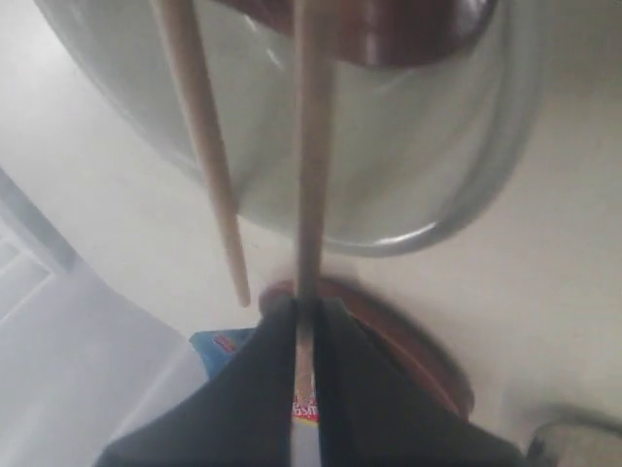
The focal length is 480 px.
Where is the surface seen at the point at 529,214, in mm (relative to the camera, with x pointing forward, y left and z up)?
(154, -70, -1)

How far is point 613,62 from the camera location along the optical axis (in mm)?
107

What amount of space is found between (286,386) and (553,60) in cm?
9.7

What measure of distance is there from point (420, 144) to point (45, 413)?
1.023 m

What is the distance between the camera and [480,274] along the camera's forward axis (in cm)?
19.2

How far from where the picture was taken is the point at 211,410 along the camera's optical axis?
0.216ft

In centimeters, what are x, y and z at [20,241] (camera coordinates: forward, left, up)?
(96.6, 57.6, -6.0)

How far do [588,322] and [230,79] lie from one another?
0.498 feet

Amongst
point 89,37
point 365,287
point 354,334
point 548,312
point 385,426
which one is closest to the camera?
point 385,426

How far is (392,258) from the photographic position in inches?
8.76

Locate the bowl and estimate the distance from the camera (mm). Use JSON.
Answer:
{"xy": [456, 165], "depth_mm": 108}

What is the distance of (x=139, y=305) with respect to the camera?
695 mm

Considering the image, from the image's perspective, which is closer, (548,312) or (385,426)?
(385,426)

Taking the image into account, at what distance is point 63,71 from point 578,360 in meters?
0.311

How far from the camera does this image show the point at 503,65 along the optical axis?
4.27 inches

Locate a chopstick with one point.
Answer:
[313,147]

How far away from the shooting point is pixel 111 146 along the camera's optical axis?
33.1 centimetres

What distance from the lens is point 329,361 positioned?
0.276 ft

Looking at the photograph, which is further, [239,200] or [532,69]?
[239,200]
